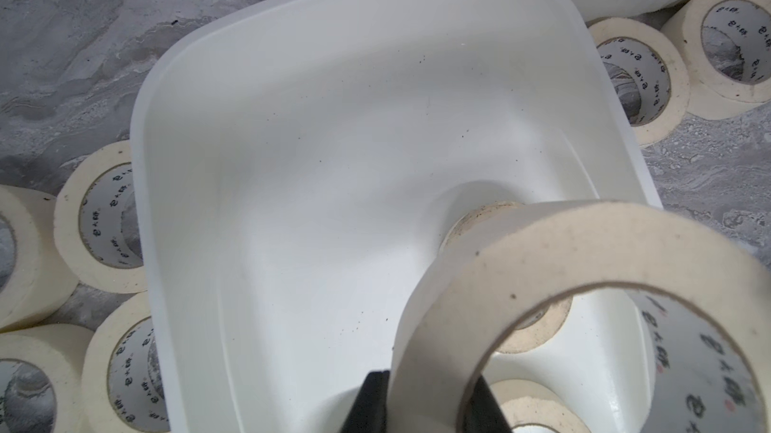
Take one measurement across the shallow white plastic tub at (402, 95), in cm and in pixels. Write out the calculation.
True size ~ 32.7 cm
Edge pixels: (152, 305), (626, 118)
Size in the image = sqrt((626 - 152)**2 + (305 - 118)**2) = 510 px
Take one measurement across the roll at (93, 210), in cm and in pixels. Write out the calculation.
True size ~ 10.2 cm
Edge pixels: (87, 156), (104, 290)
Size in the image = sqrt((104 - 87)**2 + (290 - 156)**2) = 135 px
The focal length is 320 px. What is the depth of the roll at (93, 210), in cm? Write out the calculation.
Depth = focal length * true size / size in the image = 320 * 10.2 / 135 = 24.2 cm
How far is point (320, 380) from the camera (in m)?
0.273
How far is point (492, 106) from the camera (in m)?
0.310
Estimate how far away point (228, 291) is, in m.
0.251
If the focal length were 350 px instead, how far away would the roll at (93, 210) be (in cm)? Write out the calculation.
Depth = focal length * true size / size in the image = 350 * 10.2 / 135 = 26.4 cm
